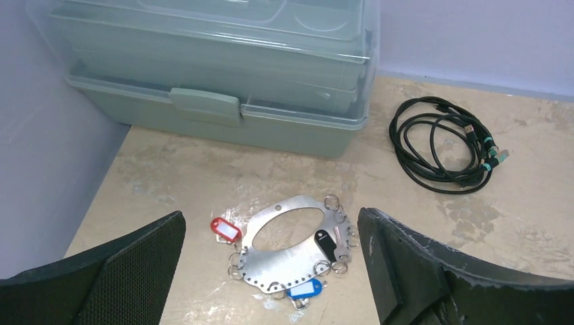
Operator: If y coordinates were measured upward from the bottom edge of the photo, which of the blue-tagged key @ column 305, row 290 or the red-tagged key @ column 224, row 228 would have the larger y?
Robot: the red-tagged key
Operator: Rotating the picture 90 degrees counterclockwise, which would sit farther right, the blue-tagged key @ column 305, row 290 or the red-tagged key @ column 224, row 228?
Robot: the blue-tagged key
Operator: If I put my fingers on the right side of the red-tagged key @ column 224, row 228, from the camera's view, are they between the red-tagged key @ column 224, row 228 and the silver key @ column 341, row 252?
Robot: yes
